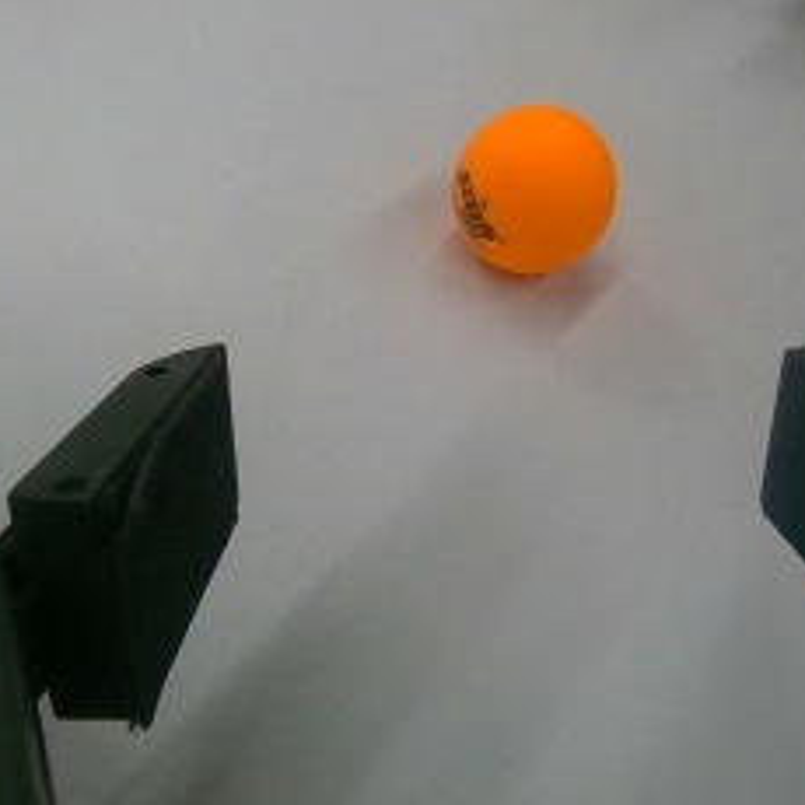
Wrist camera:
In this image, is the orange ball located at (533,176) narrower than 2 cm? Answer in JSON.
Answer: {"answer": false}
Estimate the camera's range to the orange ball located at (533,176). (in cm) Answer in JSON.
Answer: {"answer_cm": 17.2}
